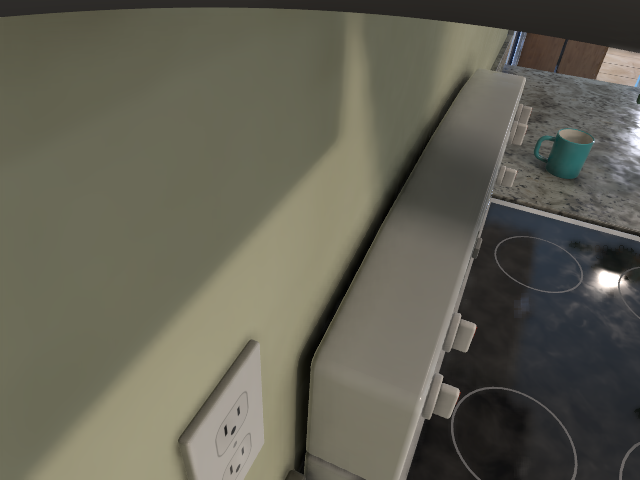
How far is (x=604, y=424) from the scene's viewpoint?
646 mm

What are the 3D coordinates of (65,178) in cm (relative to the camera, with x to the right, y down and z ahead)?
(-6.7, -1.6, 12.8)

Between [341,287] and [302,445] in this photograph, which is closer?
[341,287]

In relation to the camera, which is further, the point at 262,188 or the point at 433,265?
the point at 433,265

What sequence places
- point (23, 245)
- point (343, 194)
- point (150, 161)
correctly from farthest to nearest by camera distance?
point (343, 194) → point (150, 161) → point (23, 245)

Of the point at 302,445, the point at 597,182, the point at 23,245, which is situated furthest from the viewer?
the point at 597,182

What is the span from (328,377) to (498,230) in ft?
2.271

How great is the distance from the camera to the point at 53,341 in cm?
14.1

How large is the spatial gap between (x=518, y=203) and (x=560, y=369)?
44.5 centimetres

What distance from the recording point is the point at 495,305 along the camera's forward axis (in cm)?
80.6

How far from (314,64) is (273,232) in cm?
9.2

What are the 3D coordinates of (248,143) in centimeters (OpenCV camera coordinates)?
(-3.1, -4.2, 21.3)

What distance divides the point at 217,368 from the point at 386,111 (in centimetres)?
27.2

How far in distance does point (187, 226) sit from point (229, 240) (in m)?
0.037

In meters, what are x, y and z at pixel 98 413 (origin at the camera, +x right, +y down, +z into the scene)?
(-0.078, 0.061, 0.171)

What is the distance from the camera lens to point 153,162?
15.8cm

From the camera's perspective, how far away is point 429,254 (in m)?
0.460

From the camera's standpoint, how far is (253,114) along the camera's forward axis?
8.26 inches

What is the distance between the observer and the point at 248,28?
7.34 inches

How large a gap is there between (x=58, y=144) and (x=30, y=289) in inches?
1.53

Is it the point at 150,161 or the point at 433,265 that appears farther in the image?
the point at 433,265

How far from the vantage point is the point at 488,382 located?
27.10 inches

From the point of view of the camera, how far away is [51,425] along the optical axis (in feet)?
0.494
